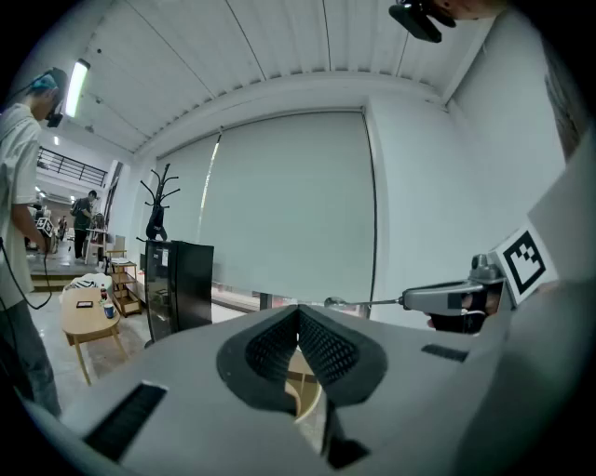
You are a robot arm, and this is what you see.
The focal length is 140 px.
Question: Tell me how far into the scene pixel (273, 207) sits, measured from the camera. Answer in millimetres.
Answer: 1243 mm

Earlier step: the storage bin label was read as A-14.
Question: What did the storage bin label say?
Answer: A-14

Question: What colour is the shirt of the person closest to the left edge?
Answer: White

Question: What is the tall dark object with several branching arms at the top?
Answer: A coat rack

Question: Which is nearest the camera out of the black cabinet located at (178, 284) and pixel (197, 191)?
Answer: the black cabinet located at (178, 284)

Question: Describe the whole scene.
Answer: A gripper with dark, textured fingers points into a bright indoor room with white walls and a large pale blind. A black cabinet, a coat rack and a small wooden table stand to the left, where a person is close by and others are further back. On the right, another device with a black-and-white square marker is partly in view.

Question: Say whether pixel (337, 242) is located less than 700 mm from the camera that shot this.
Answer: nope

